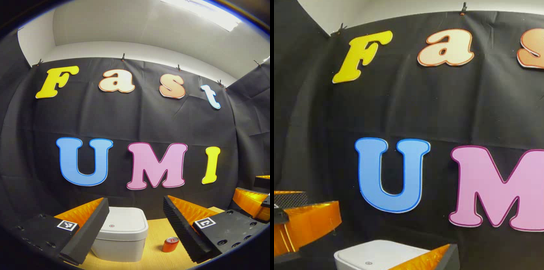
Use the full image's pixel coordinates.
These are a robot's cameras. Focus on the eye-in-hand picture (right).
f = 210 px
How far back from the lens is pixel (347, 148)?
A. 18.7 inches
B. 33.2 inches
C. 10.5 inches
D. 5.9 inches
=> B
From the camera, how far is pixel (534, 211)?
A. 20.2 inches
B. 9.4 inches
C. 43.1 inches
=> A
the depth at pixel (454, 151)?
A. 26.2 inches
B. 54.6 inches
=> A
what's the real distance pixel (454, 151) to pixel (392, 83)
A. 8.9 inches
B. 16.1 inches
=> B
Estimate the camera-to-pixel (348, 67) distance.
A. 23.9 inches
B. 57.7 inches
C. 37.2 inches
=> C
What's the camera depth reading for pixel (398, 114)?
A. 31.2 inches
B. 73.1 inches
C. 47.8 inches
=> A
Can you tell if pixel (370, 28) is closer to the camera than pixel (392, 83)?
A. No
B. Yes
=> A
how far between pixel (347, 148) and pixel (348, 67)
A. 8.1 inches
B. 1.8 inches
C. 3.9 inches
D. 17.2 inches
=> D
